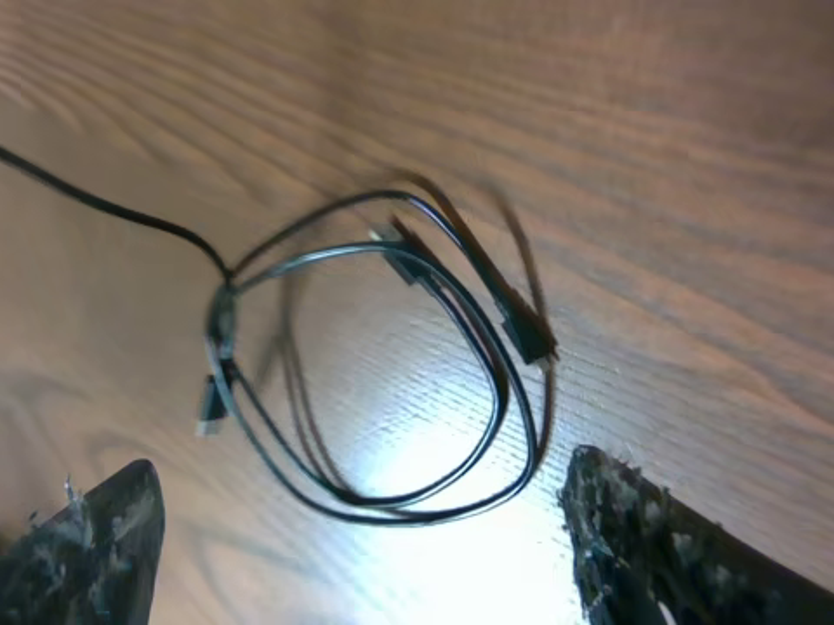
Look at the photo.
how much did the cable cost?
can't tell what it cost just from the photo.
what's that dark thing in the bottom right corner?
it looks like one of the gripper's fingers, dark with a rough, scuffed surface.
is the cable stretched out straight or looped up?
mostly looped up
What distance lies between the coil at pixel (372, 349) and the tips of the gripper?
Roughly 19.5 centimetres.
